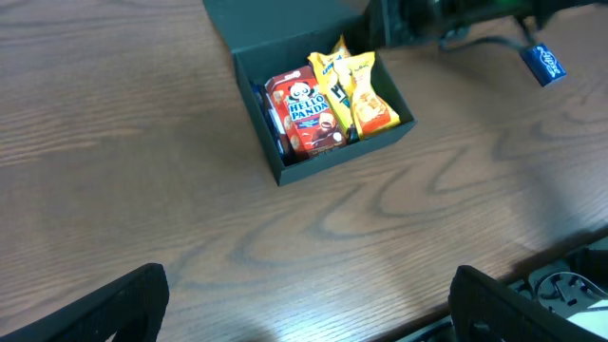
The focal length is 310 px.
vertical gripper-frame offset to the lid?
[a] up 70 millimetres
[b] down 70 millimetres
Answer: [a]
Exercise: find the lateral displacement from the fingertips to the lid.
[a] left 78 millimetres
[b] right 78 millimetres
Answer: [a]
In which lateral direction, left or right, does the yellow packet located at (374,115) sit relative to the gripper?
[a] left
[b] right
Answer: [b]
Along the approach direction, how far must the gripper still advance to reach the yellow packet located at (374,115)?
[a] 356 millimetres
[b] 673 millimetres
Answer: [a]
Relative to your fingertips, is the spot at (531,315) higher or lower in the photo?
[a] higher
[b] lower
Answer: [b]
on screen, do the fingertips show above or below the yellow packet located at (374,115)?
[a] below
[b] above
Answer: [a]
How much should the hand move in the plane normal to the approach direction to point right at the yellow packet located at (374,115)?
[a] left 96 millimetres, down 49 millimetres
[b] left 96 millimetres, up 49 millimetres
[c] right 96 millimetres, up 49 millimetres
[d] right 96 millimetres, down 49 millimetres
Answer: [d]
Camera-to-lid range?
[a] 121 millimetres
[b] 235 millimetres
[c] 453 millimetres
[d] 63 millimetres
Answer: [c]
